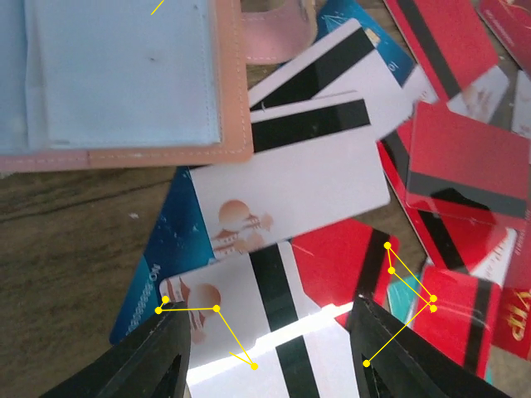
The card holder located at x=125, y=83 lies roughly 9.2 cm from the fingertips.
